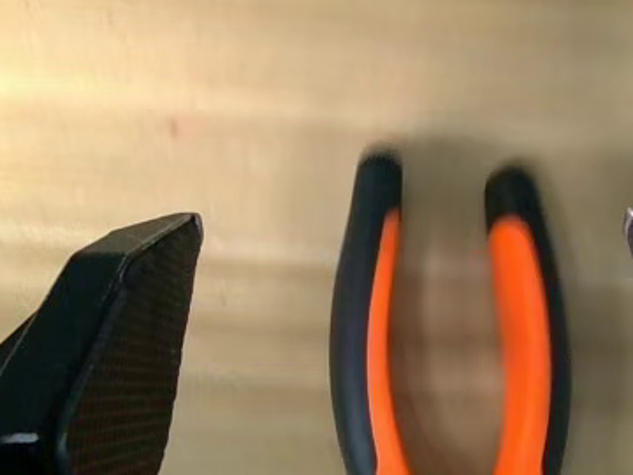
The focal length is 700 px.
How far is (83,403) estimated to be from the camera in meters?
0.064

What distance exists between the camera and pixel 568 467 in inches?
6.83

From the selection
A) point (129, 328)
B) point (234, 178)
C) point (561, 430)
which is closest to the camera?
point (129, 328)

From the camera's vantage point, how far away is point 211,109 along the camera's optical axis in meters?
0.200

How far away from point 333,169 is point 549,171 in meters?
0.062

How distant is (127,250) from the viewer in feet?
0.257

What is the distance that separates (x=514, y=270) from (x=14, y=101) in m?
0.144

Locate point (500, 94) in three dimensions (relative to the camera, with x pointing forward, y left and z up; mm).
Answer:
(204, -54, 43)

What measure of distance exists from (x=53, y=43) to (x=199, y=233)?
0.128m

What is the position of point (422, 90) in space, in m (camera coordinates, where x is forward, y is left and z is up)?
(0.203, -0.031, 0.044)

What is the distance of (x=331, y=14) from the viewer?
0.210 meters

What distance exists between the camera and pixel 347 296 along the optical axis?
0.163 meters

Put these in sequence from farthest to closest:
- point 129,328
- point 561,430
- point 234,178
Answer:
1. point 234,178
2. point 561,430
3. point 129,328

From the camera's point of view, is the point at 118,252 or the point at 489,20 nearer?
the point at 118,252

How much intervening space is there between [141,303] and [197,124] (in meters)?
0.128

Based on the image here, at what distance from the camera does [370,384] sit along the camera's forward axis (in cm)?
15.7

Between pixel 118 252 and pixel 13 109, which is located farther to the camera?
pixel 13 109

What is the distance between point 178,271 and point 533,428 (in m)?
0.100

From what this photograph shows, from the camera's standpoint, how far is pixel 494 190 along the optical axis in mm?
177

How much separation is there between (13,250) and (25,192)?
0.016 meters

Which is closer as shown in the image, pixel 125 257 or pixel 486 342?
pixel 125 257

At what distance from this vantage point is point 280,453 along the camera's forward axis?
17.4 cm

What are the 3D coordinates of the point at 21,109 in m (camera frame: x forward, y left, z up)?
(0.197, 0.083, 0.036)
